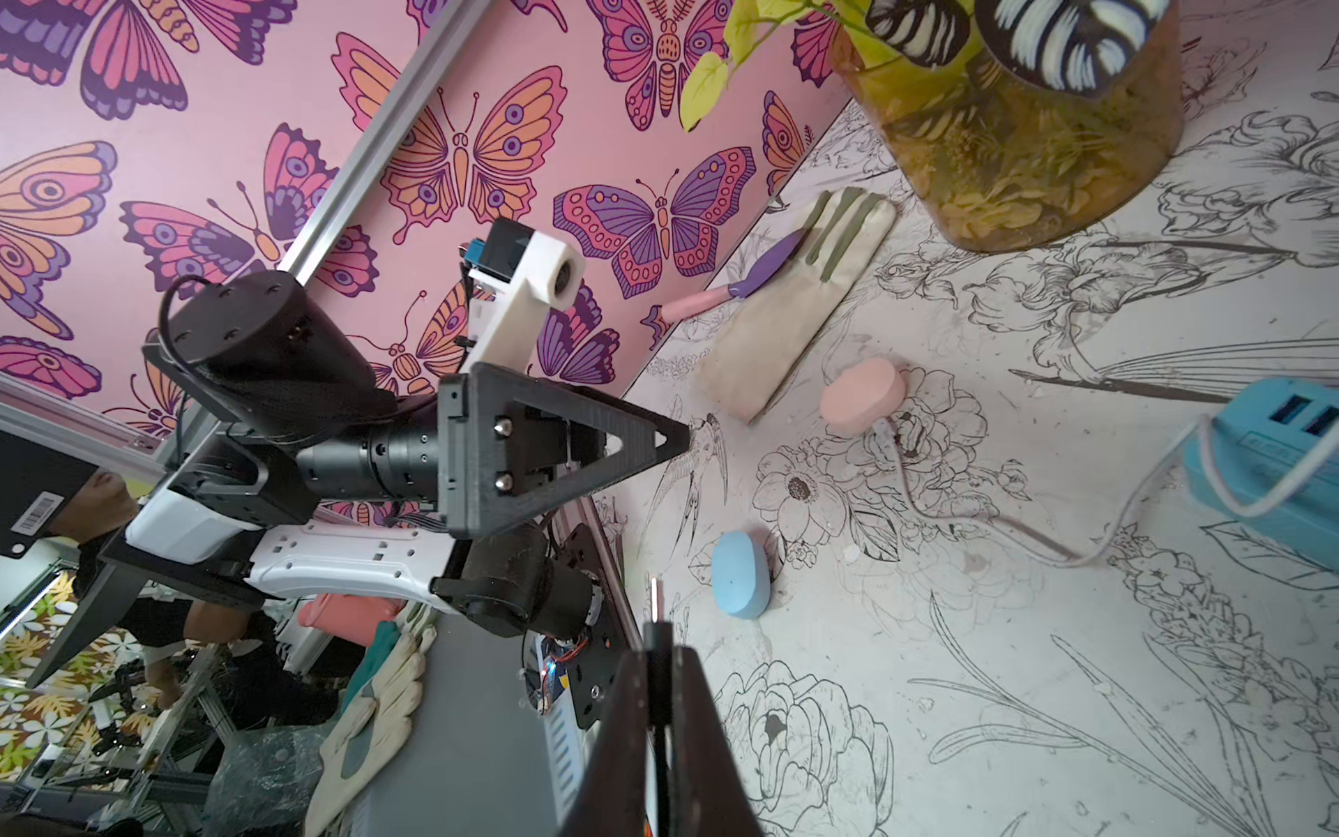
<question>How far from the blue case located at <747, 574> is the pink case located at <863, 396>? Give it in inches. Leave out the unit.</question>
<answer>5.8</answer>
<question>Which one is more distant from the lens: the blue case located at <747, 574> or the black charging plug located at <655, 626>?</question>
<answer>blue case</answer>
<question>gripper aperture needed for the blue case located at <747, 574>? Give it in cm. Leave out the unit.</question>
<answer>4.4</answer>
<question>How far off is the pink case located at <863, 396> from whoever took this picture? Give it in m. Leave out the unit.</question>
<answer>0.341</answer>
